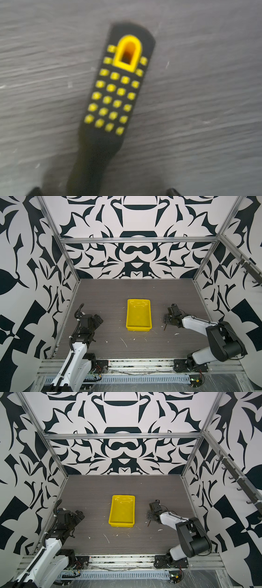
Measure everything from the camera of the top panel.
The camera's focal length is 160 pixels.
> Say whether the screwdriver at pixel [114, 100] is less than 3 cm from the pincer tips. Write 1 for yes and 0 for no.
0
